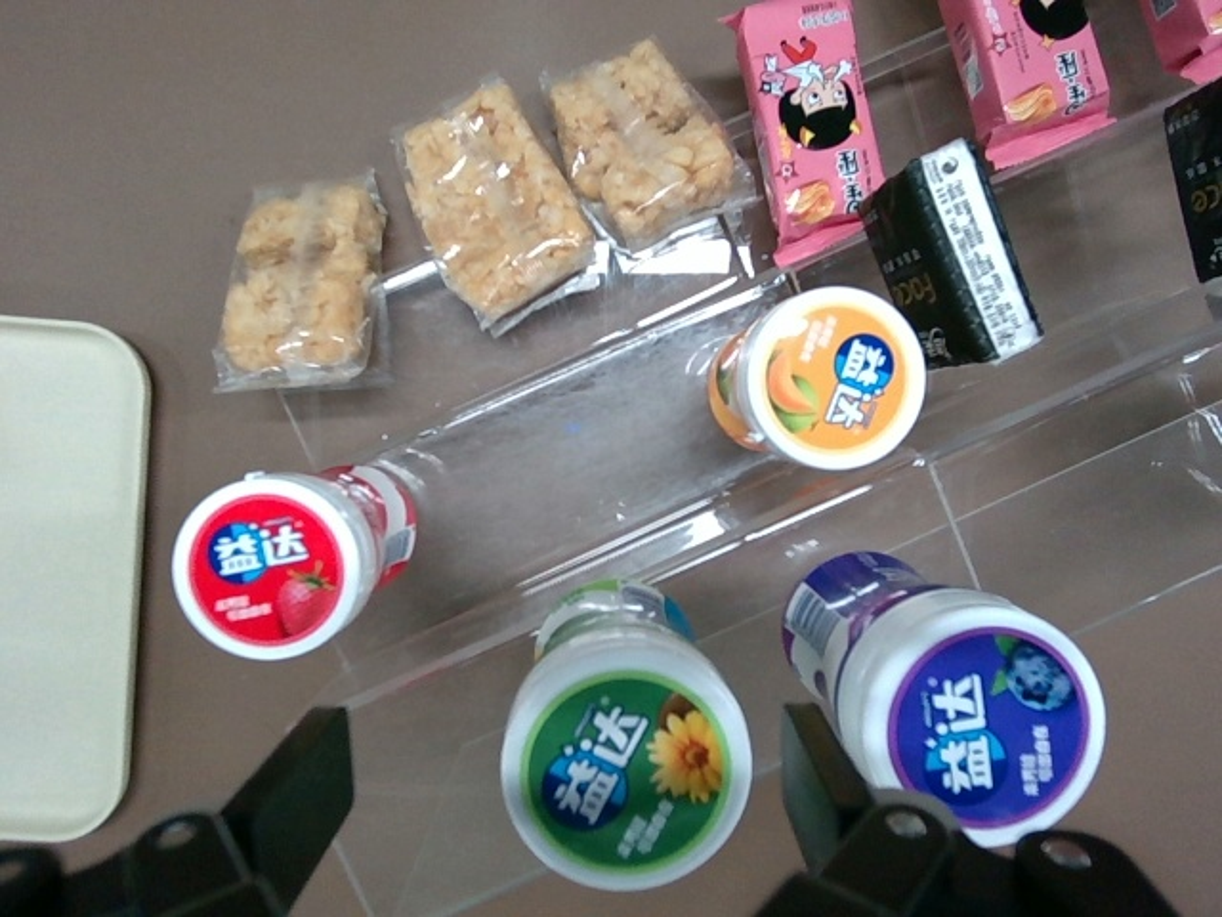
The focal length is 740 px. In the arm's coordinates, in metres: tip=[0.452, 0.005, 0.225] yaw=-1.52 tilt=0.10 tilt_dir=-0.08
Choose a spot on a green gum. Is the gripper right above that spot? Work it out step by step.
Green gum: pixel (629, 763)
Where the gripper would land: (574, 707)
Offset right in the image ≈ 0.011 m
Offset up in the image ≈ -0.013 m
Image right, in the arm's axes = (cos(yaw), sin(yaw)) = (cos(-1.52), sin(-1.52)) = (0.051, -0.999)
Image up, in the arm's axes = (-sin(yaw), cos(yaw)) = (0.999, 0.051)
Move = offset right · image right + offset up · image up = 0.011 · (0.051, -0.999) + (-0.013) · (0.999, 0.051) = (-0.012, -0.012) m
Goal = tip + move = (0.452, 0.005) + (-0.012, -0.012) = (0.440, -0.007) m
Distance to move = √((-0.012)² + (-0.012)²) = 0.017 m
Lined up (within 0.02 m)? 0.017 < 0.02, so yes
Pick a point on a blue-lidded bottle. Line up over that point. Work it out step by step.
Blue-lidded bottle: pixel (965, 713)
Where the gripper would land: (574, 707)
Offset right in the image ≈ 0.085 m
Offset up in the image ≈ -0.004 m
Image right, in the arm's axes = (cos(yaw), sin(yaw)) = (cos(-1.52), sin(-1.52)) = (0.051, -0.999)
Image up, in the arm's axes = (-sin(yaw), cos(yaw)) = (0.999, 0.051)
Move = offset right · image right + offset up · image up = 0.085 · (0.051, -0.999) + (-0.004) · (0.999, 0.051) = (0.000, -0.085) m
Goal = tip + move = (0.452, 0.005) + (0.000, -0.085) = (0.452, -0.080) m
Distance to move = √(0.000² + (-0.085)²) = 0.085 m
Already lined up (within 0.02 m)? 0.085 ≥ 0.02, so no
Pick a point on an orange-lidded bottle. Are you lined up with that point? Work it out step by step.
Orange-lidded bottle: pixel (821, 379)
Where the gripper would land: (574, 707)
Offset right in the image ≈ 0.072 m
Offset up in the image ≈ 0.073 m
Image right, in the arm's axes = (cos(yaw), sin(yaw)) = (cos(-1.52), sin(-1.52)) = (0.051, -0.999)
Image up, in the arm's axes = (-sin(yaw), cos(yaw)) = (0.999, 0.051)
Move = offset right · image right + offset up · image up = 0.072 · (0.051, -0.999) + 0.073 · (0.999, 0.051) = (0.077, -0.068) m
Goal = tip + move = (0.452, 0.005) + (0.077, -0.068) = (0.529, -0.063) m
Distance to move = √(0.077² + (-0.068)²) = 0.103 m
Lined up (within 0.02 m)? 0.103 ≥ 0.02, so no
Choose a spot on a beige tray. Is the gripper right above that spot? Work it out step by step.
Beige tray: pixel (58, 633)
Where the gripper would land: (574, 707)
Offset right in the image ≈ -0.281 m
Offset up in the image ≈ -0.037 m (measured parallel to the ground, though from here the point appears above the landing spot)
Image right, in the arm's axes = (cos(yaw), sin(yaw)) = (cos(-1.52), sin(-1.52)) = (0.051, -0.999)
Image up, in the arm's axes = (-sin(yaw), cos(yaw)) = (0.999, 0.051)
Move = offset right · image right + offset up · image up = -0.281 · (0.051, -0.999) + (-0.037) · (0.999, 0.051) = (-0.051, 0.279) m
Goal = tip + move = (0.452, 0.005) + (-0.051, 0.279) = (0.401, 0.284) m
Distance to move = √((-0.051)² + 0.279²) = 0.284 m
Lined up (within 0.02 m)? 0.284 ≥ 0.02, so no
